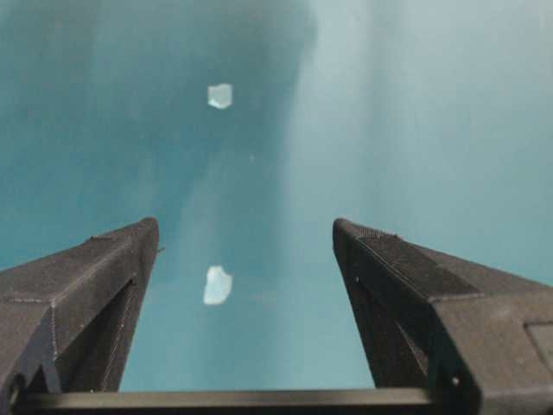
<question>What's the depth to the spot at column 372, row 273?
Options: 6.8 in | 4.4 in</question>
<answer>4.4 in</answer>
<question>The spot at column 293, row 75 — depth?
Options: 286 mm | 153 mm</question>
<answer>286 mm</answer>
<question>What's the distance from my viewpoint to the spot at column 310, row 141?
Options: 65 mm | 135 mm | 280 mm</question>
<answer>280 mm</answer>
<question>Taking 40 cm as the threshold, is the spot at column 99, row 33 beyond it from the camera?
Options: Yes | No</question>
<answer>No</answer>
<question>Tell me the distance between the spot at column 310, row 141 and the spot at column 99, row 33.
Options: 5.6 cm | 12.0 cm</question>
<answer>12.0 cm</answer>
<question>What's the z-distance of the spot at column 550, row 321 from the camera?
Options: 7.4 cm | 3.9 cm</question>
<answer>7.4 cm</answer>
